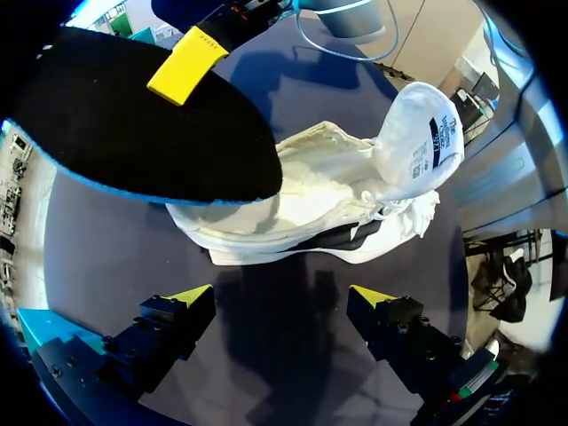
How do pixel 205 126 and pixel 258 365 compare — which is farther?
pixel 258 365

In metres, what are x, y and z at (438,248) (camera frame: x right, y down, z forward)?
(0.243, 0.049, 0.213)

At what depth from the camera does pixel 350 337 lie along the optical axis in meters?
0.179

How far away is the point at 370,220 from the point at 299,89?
0.274 meters

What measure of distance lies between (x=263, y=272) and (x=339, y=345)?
0.128 meters

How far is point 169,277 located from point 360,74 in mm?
529

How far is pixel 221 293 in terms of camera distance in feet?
0.615

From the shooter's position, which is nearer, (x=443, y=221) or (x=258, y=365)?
(x=258, y=365)

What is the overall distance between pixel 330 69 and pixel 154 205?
1.408ft

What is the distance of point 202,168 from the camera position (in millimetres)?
69

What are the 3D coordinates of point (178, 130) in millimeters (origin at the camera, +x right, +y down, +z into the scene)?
(-42, -35, 61)

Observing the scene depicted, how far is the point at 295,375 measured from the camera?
16.3 centimetres

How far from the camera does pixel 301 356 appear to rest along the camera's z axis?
172mm

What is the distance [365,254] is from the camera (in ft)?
0.602

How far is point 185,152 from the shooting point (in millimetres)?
63

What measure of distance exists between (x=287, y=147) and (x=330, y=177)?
2.89 inches

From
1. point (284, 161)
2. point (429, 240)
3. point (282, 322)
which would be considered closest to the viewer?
point (284, 161)

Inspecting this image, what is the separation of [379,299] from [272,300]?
13.2cm

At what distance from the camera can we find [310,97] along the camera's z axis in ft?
0.901

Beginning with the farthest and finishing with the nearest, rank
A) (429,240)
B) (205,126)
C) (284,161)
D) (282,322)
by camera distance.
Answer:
(429,240), (282,322), (284,161), (205,126)

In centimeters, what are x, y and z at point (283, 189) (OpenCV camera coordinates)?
(0.1, -2.7, 18.3)

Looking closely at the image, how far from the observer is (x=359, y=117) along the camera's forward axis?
269 millimetres

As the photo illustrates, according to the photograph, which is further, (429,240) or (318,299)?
(429,240)
